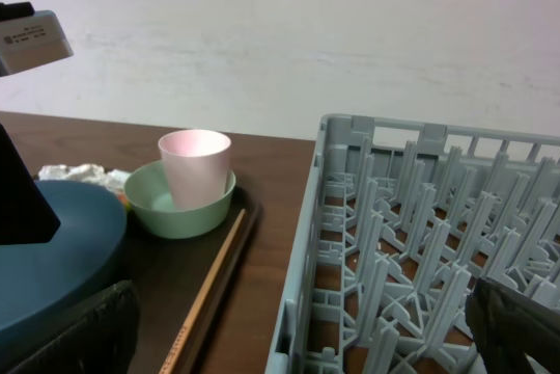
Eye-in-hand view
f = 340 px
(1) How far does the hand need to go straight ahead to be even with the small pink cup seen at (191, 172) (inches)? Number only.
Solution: 9.6
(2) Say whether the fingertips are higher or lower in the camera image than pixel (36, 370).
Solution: Higher
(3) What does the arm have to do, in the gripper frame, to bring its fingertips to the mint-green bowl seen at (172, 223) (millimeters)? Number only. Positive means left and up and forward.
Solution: (126, -102, 216)
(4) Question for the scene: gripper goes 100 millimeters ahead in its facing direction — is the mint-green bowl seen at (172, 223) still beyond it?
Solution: Yep
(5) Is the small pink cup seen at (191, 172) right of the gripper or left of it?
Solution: left
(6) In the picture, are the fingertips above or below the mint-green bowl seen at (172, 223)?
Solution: Below
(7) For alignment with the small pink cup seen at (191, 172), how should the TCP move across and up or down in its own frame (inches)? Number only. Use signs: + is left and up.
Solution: (4.3, -2.3)
